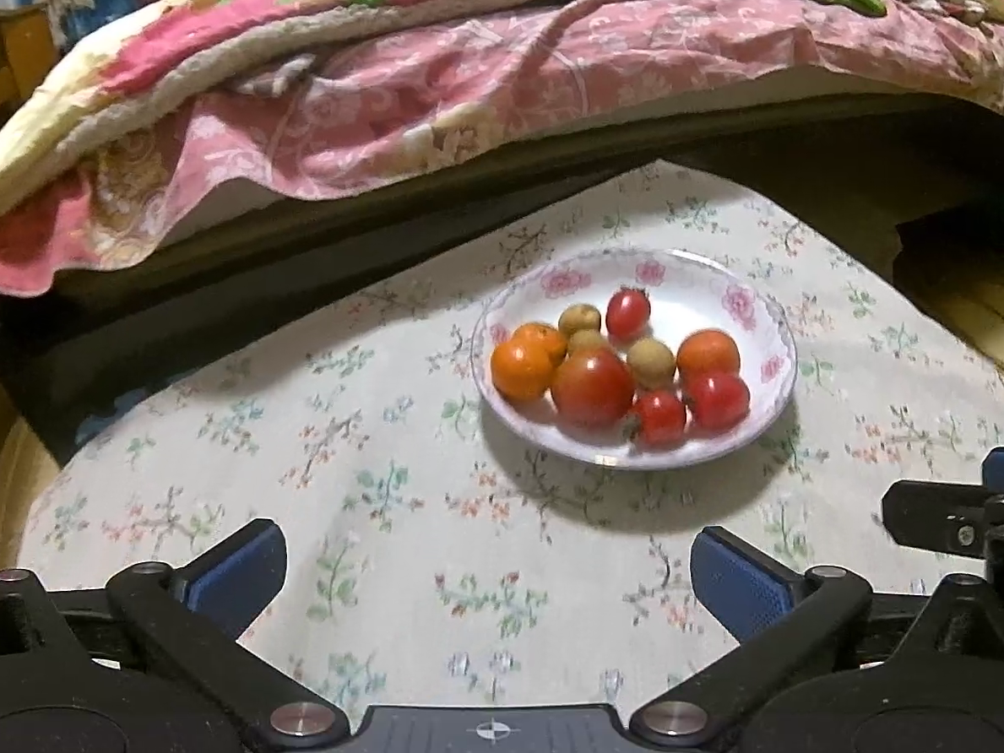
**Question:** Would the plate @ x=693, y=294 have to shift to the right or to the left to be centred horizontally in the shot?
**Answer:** Left.

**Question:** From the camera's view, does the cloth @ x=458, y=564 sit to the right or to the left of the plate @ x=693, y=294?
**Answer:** Left.

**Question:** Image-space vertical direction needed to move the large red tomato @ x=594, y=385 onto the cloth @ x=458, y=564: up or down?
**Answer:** Down.

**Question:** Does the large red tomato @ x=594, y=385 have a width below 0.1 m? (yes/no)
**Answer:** Yes.

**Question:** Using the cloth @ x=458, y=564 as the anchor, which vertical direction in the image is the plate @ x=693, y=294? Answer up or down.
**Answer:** Up.

